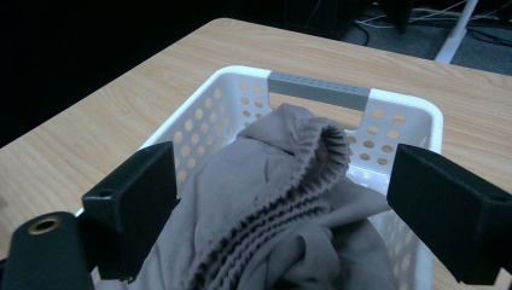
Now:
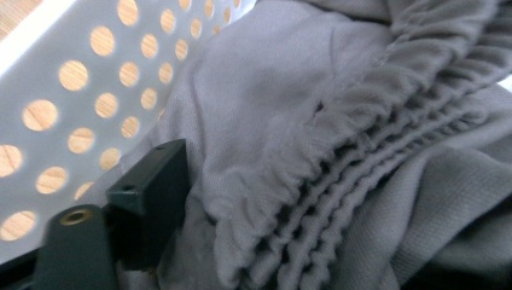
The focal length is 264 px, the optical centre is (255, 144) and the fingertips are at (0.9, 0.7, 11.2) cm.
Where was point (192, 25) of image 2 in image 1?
[198, 149]
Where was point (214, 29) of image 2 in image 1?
[212, 149]
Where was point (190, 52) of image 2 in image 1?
[196, 164]
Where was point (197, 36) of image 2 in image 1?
[200, 156]
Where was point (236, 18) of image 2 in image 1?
[225, 145]
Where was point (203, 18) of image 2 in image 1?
[205, 145]
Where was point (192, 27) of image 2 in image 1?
[198, 150]
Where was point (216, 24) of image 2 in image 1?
[214, 147]
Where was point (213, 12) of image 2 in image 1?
[212, 140]
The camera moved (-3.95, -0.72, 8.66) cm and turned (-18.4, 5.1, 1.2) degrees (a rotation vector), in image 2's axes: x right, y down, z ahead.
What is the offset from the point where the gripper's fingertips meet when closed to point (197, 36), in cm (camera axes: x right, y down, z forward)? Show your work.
Same point in image 1: (200, 156)
Lens distortion: small
With the camera's turn undone = (200, 156) rotated by (18.4, -5.1, -1.2) degrees = (172, 70)
Shift in y = 70 − 36 = 34 px
Pixels from centre = 70 − 144 = -74 px
Depth = (focal length × move down − pixels from centre × move ahead) / shift = (264 × (-0.72) − (-74) × 8.66) / 34 = (-190.08 − (-640.84)) / 34 = 450.76 / 34 = 13.3 cm
Right of the camera = (x − centre x) × depth / focal length = (197 − 255) × 13.3 / 264 = -2.9 cm
Down from the camera = (y − centre y) × depth / focal length = (36 − 144) × 13.3 / 264 = -5.4 cm
Offset = (right, down, depth) − fingertips = (-2.9, -5.4, 13.3) − (0.9, 0.7, 11.2) = (-3.8, -6.1, 2.1) cm
Would the fingertips close on that exact spot? no
